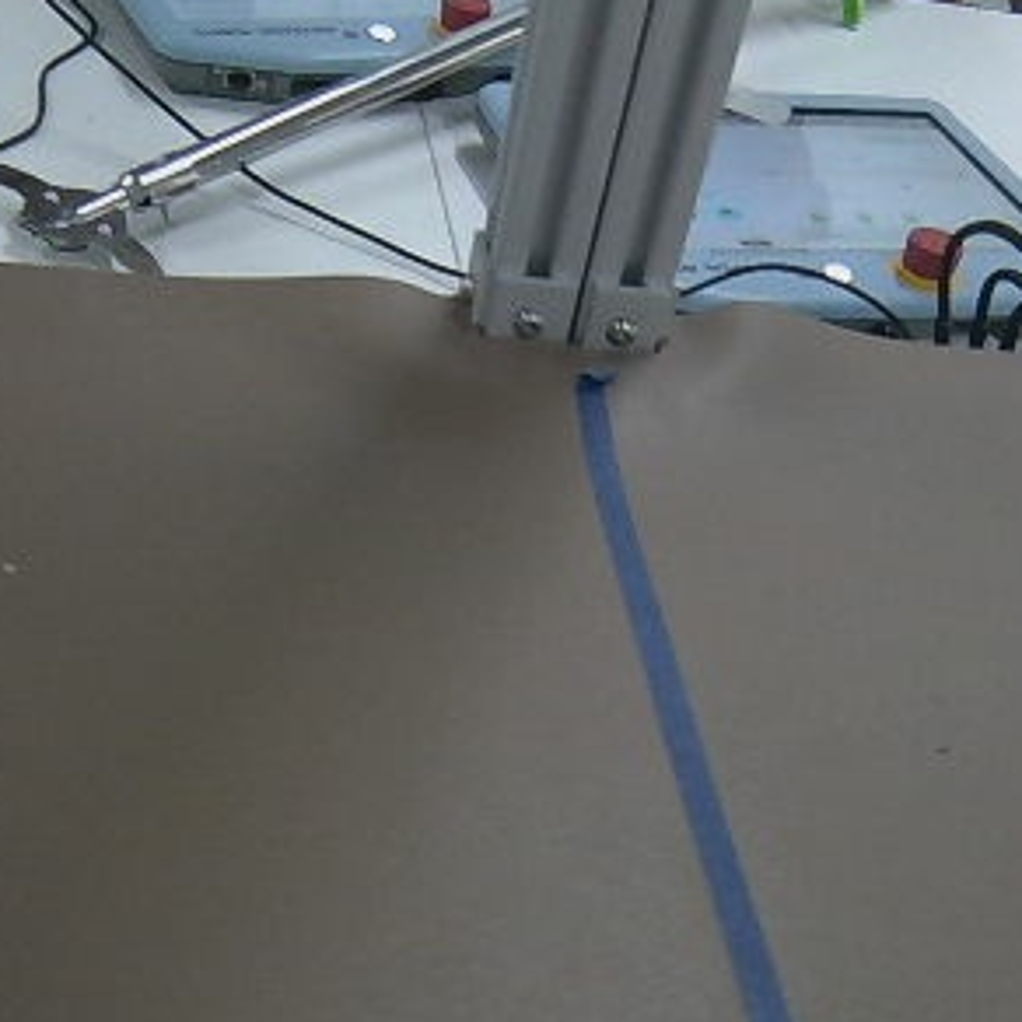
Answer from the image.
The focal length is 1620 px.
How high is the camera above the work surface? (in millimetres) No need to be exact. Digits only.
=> 283
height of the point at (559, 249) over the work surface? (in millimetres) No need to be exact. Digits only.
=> 37
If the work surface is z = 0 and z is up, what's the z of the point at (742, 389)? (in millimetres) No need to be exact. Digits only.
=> 0
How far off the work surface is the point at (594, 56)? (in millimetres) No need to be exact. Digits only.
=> 96
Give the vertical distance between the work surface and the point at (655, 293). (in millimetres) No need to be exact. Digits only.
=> 25
